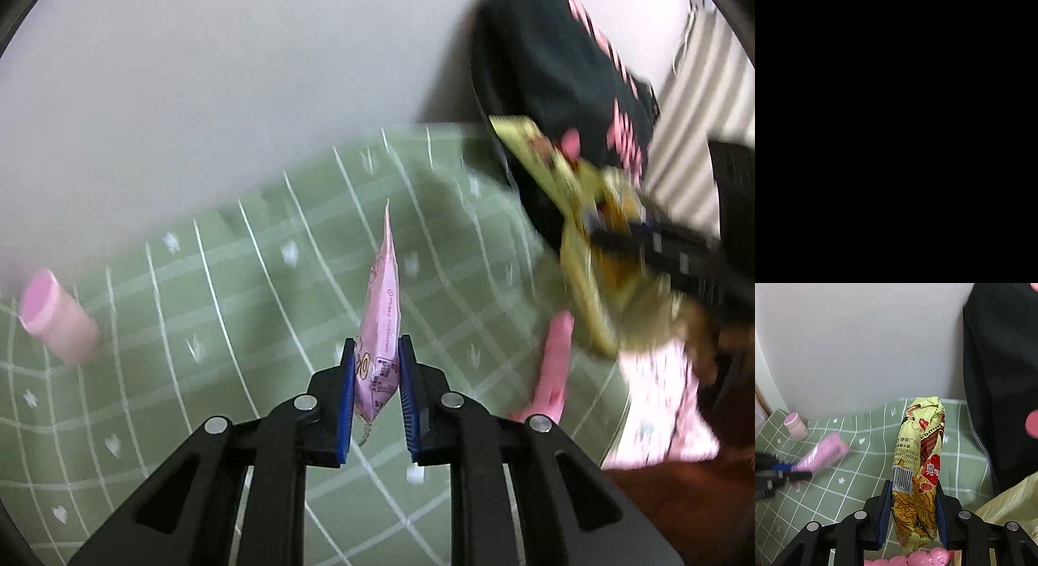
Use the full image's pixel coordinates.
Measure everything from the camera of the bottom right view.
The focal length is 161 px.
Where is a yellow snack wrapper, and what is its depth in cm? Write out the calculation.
Position in the image: (919, 462)
Opposite edges: (892, 474), (938, 477)
Size in pixels = sqrt((938 - 892)^2 + (477 - 474)^2) = 46 px
Physical size ≈ 3.2 cm
Distance from the camera = focal length * physical size / size in pixels = 161 * 3.2 / 46 = 11.2 cm
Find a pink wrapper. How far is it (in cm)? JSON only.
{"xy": [823, 454], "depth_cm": 21.1}
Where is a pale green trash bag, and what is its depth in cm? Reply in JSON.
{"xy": [1023, 504], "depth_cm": 12.2}
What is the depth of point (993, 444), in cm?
19.6
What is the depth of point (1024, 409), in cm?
14.6
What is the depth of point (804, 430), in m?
0.372
